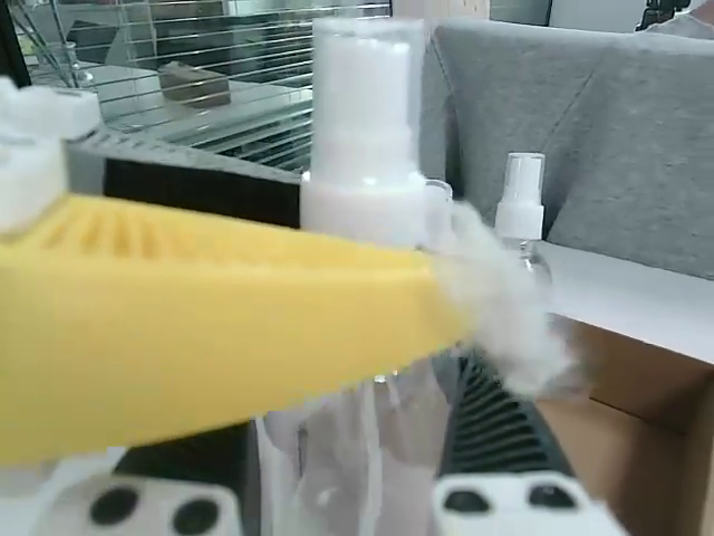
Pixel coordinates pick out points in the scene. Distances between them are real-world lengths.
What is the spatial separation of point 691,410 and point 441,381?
8.93 inches

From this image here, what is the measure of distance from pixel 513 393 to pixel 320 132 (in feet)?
0.20

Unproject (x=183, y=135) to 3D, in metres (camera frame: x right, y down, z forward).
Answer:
(-0.273, -0.197, 0.752)

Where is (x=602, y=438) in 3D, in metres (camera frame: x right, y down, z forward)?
(0.130, 0.093, 0.277)

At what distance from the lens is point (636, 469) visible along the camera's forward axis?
10.20 inches

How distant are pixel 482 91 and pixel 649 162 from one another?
0.15 m

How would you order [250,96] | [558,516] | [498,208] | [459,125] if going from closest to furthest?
[558,516] → [498,208] → [459,125] → [250,96]

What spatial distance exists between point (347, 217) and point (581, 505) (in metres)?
0.06

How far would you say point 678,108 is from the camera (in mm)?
356

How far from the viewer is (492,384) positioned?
10.1cm

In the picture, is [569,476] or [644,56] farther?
[644,56]

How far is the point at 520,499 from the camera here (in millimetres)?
75

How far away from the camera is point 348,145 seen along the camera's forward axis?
0.07 m

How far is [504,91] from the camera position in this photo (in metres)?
0.44

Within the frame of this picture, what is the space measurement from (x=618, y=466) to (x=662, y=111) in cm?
25.2

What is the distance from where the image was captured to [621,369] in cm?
28.2

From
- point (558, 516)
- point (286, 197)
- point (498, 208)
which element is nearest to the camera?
point (558, 516)

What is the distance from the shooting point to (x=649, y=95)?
36.3cm

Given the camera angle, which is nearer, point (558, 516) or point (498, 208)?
point (558, 516)

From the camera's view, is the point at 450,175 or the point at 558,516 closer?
the point at 558,516

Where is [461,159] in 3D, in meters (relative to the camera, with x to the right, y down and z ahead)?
(0.095, -0.109, 0.503)

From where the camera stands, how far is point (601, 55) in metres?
0.37
